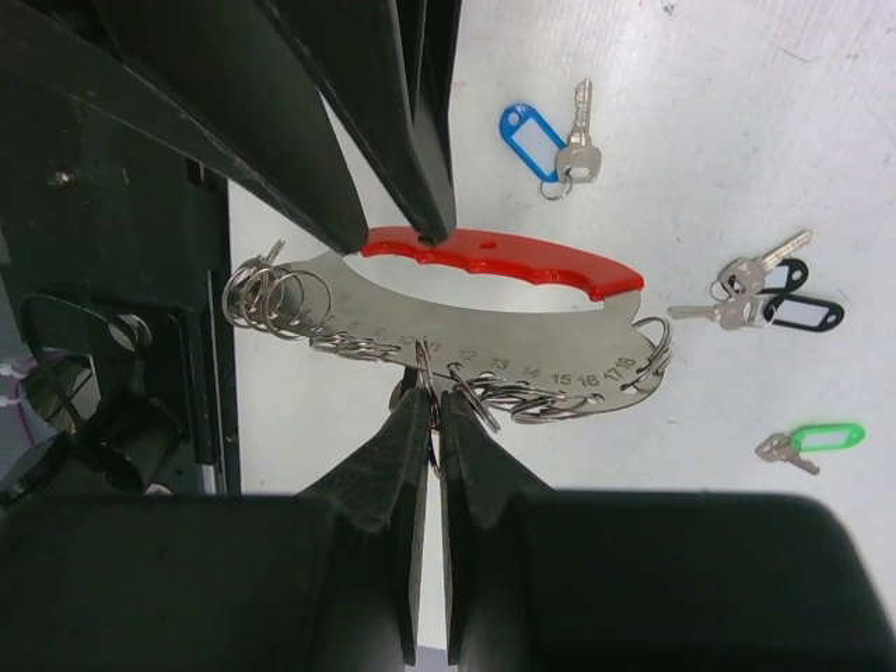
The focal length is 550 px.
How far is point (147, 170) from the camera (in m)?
0.326
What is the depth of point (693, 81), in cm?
27.8
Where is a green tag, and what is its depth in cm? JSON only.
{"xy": [816, 437], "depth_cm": 37.8}
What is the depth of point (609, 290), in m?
0.173
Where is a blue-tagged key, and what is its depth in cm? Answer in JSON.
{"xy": [529, 136], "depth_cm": 29.6}
